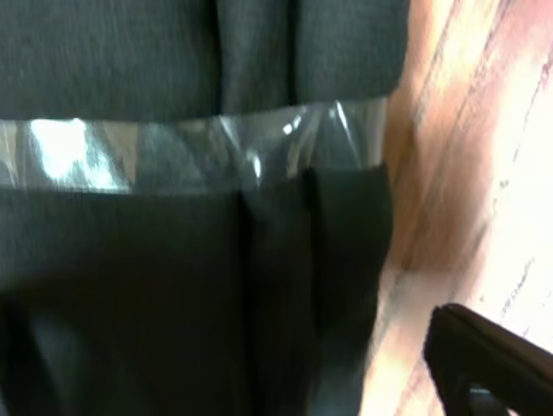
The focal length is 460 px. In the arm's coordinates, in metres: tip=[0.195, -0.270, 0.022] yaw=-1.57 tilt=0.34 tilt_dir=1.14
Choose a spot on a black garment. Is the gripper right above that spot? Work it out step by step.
Black garment: at (116, 12)
Going straight down, the gripper lands at: (214, 327)
Error right in the picture ~ -0.018 m
Error up in the picture ~ 0.062 m
Picture right, in the arm's axes = (cos(yaw), sin(yaw)) = (cos(-1.57), sin(-1.57)) = (0.001, -1.000)
Picture up, in the arm's axes = (-sin(yaw), cos(yaw)) = (1.000, 0.001)
Move = error right * picture right + error up * picture up = -0.018 * (0.001, -1.000) + 0.062 * (1.000, 0.001) = (0.062, 0.018) m
New position = tip + move = (0.195, -0.270) + (0.062, 0.018) = (0.257, -0.252) m
Distance to move = sqrt(0.062**2 + 0.018**2) = 0.065 m
Lined up (within 0.02 m)? 0.065 >= 0.02, so no
